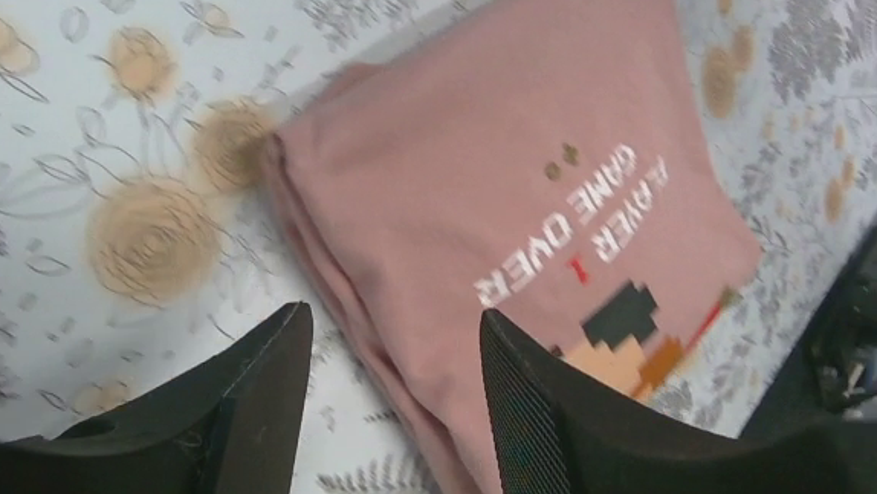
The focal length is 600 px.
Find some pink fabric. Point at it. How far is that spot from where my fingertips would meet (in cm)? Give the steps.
Where the fingertips would meet: at (390, 318), depth ≈ 14.9 cm
Pink fabric: at (443, 182), depth ≈ 22.7 cm
Forward = object depth - fingertip depth = 22.7 - 14.9 = 7.8 cm
Right of the fingertips ≈ 1.9 cm
Down from the fingertips ≈ -4.2 cm
Straight-line distance = sqrt(forward^2 + right^2 + down^2) = sqrt(7.8^2 + 1.9^2 + (-4.2)^2) = 9.1 cm
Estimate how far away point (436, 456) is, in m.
0.244
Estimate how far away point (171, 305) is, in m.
0.194
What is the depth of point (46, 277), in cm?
17.2
